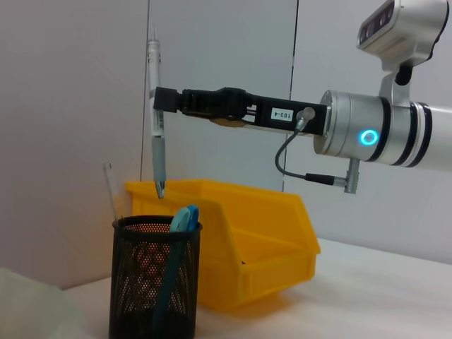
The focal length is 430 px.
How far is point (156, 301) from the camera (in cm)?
37.0
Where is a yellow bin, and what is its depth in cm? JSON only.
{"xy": [259, 245], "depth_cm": 56.5}
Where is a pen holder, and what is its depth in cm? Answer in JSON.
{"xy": [145, 245], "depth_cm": 36.2}
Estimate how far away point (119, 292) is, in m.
0.378
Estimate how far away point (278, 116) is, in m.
0.388
